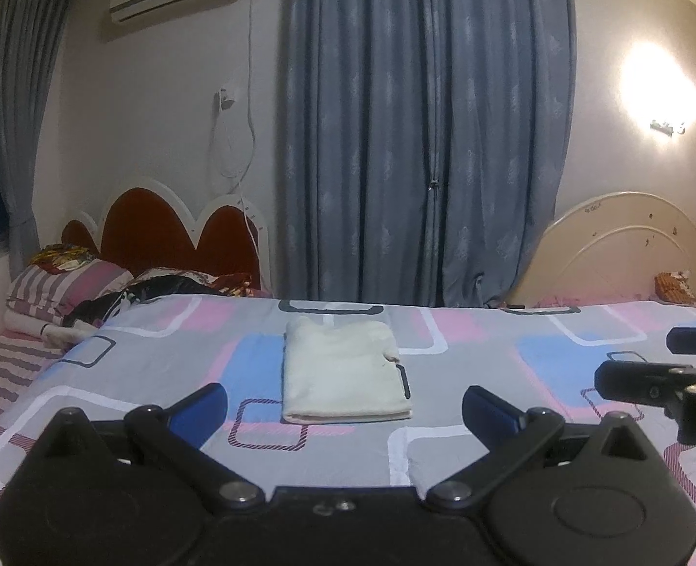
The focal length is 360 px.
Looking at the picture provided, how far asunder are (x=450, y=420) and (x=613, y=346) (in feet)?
1.62

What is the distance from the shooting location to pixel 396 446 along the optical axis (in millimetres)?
455

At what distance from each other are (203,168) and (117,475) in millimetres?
1900

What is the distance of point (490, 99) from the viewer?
4.833ft

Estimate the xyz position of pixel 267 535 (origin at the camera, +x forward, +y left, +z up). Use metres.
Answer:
(0.047, 0.013, -0.041)

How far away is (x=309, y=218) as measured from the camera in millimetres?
1677

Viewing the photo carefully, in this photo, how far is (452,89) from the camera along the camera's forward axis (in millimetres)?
1480

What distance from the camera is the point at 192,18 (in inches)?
57.02

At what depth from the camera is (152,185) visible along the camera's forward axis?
168.8 cm

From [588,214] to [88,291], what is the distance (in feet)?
8.28

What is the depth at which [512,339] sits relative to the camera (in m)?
0.73

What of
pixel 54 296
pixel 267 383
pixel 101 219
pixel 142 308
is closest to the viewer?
pixel 267 383

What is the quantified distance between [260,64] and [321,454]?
177.7 cm

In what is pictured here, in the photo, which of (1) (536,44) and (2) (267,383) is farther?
(1) (536,44)

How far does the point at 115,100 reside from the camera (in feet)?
5.19

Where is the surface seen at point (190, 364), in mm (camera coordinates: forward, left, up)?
(627, 298, -151)

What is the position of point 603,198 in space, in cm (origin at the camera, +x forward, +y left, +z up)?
(160.1, -141.4, 49.1)

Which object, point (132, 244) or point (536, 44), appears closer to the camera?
point (536, 44)

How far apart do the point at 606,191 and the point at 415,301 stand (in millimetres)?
1280

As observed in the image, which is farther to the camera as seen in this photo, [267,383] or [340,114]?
[340,114]

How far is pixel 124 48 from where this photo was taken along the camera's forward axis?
1488mm

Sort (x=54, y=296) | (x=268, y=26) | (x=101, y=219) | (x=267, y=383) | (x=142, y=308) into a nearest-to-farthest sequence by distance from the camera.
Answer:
1. (x=267, y=383)
2. (x=142, y=308)
3. (x=54, y=296)
4. (x=268, y=26)
5. (x=101, y=219)

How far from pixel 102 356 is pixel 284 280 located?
1.23 m
